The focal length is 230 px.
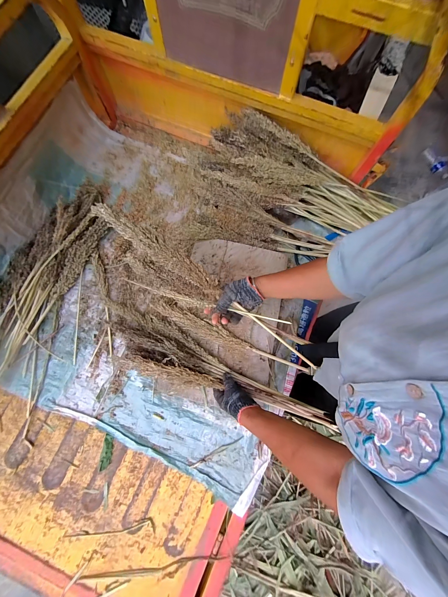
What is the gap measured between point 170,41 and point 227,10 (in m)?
0.185

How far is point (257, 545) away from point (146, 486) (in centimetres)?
81.4

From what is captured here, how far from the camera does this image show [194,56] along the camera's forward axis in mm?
608

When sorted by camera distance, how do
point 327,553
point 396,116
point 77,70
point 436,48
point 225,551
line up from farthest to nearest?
1. point 327,553
2. point 77,70
3. point 225,551
4. point 396,116
5. point 436,48

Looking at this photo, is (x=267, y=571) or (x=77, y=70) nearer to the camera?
(x=77, y=70)

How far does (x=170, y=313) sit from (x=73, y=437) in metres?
0.452

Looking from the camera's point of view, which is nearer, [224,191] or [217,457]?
[217,457]

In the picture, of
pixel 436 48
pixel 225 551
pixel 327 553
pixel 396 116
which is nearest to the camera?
pixel 436 48

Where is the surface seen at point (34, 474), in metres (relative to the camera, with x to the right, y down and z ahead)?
(-0.526, 0.491, 0.640)

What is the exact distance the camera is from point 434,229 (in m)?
0.242

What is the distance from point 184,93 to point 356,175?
60.4 cm

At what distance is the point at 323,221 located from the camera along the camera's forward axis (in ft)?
2.519

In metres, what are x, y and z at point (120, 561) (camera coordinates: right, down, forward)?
(-0.268, 0.679, 0.594)

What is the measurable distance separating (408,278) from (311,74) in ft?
2.345

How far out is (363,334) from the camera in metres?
0.296

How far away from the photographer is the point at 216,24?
0.525 meters

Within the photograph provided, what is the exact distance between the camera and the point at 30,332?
691 mm

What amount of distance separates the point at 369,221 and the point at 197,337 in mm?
667

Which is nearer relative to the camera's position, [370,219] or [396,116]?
[396,116]

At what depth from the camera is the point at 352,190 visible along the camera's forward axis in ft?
2.339

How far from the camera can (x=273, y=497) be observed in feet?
3.501

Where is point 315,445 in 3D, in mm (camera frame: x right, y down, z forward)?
(149, 239, 375)

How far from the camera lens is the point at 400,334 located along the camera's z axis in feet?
0.805
